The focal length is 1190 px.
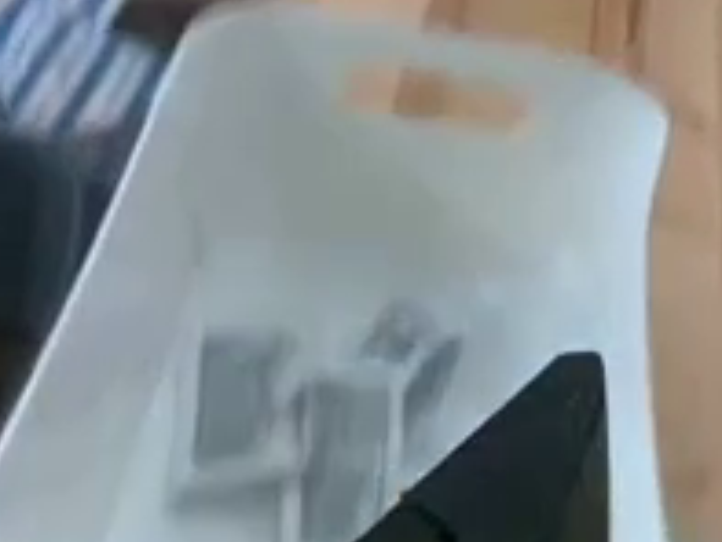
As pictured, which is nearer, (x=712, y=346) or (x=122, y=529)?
(x=122, y=529)

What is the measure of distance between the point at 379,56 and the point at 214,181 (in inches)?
2.46

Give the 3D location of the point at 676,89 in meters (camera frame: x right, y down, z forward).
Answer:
(0.135, -0.078, 0.495)

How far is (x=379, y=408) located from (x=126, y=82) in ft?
0.524

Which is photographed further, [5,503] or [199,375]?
[199,375]

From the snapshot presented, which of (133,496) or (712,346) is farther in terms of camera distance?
(712,346)

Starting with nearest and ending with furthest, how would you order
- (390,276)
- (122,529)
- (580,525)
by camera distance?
(580,525) < (122,529) < (390,276)

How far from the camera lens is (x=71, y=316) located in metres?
0.265

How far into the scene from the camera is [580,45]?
50.9 cm

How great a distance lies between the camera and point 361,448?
32.5cm

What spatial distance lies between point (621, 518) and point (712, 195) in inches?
8.20

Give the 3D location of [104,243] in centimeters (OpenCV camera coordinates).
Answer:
(-5.4, -0.6, 28.0)

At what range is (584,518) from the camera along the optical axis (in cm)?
8.0

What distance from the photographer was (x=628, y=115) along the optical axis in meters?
0.347

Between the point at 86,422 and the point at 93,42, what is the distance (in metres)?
0.177

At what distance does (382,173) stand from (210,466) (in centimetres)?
11.0

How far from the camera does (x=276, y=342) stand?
36.0cm

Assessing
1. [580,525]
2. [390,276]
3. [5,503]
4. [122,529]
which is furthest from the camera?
[390,276]

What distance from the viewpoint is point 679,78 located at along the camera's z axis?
0.500 m

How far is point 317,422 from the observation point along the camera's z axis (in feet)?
1.079

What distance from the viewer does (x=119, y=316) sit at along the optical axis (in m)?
0.302

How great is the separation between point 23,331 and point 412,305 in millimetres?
107

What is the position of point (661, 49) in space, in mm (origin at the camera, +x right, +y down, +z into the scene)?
(134, -99, 515)
